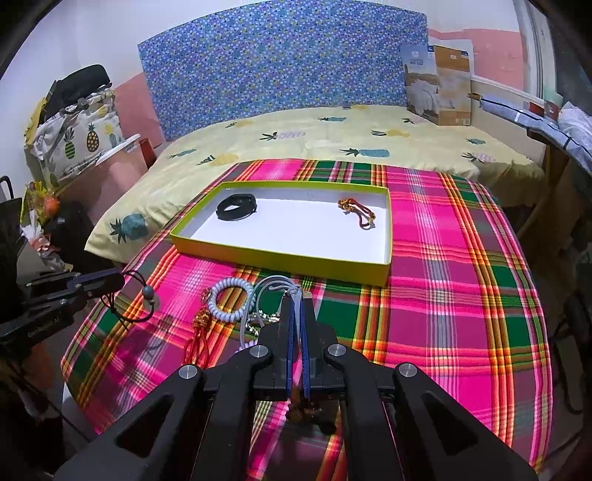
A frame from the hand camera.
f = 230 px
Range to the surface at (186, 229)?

32 centimeters.

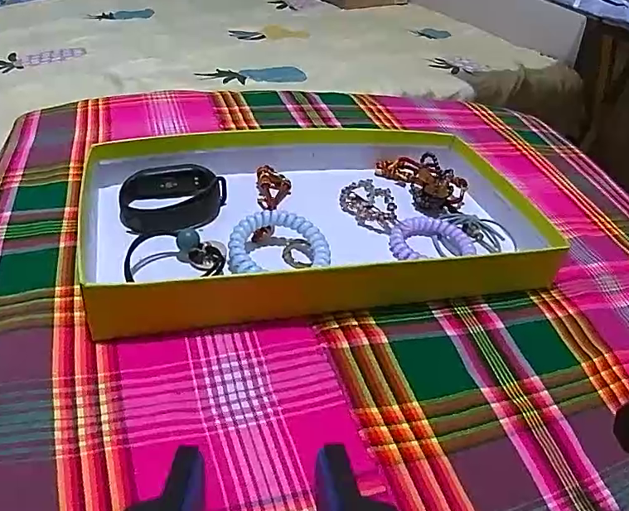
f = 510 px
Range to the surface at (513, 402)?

23 centimeters.

